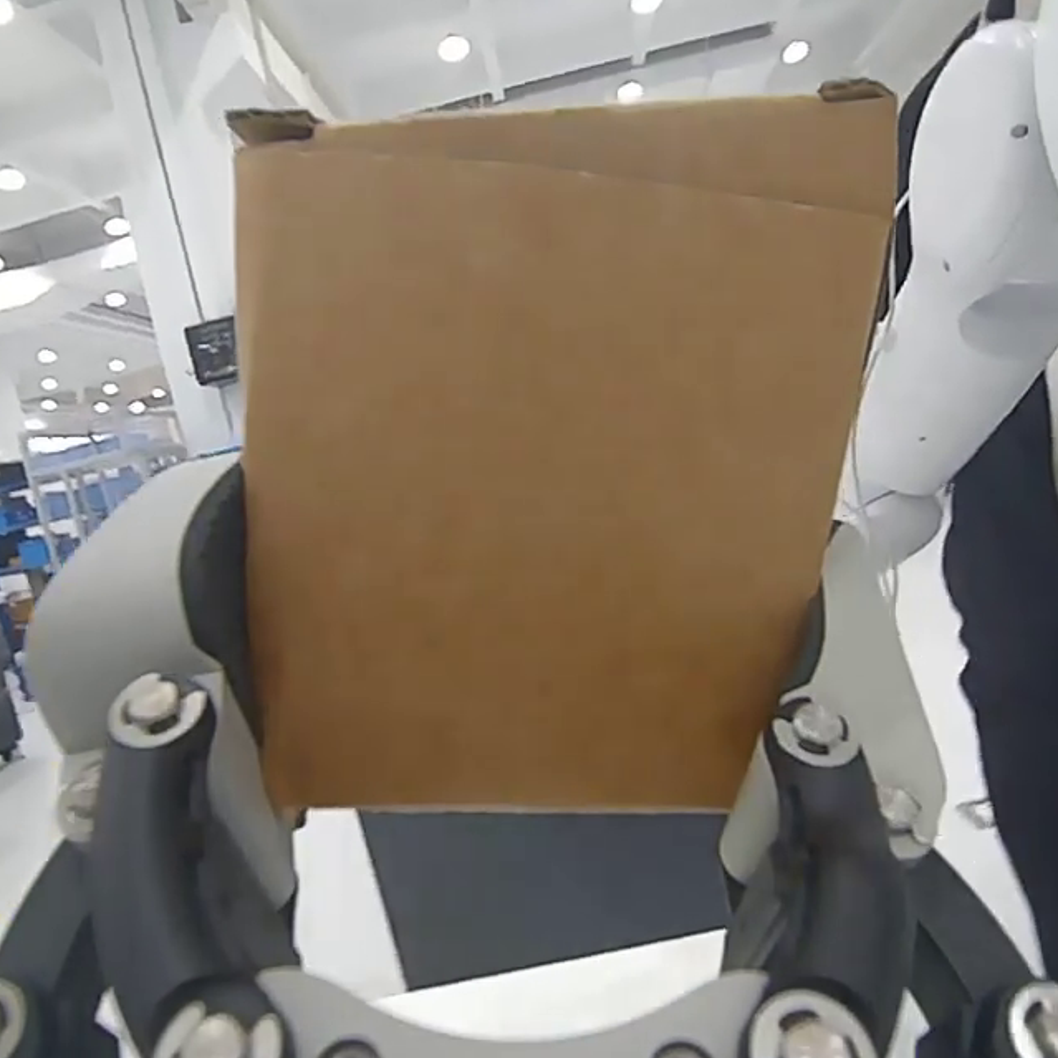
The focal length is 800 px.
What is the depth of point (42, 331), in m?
6.236
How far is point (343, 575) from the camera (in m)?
0.103
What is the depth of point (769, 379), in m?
0.101
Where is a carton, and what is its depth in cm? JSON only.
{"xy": [555, 442], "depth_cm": 10.1}
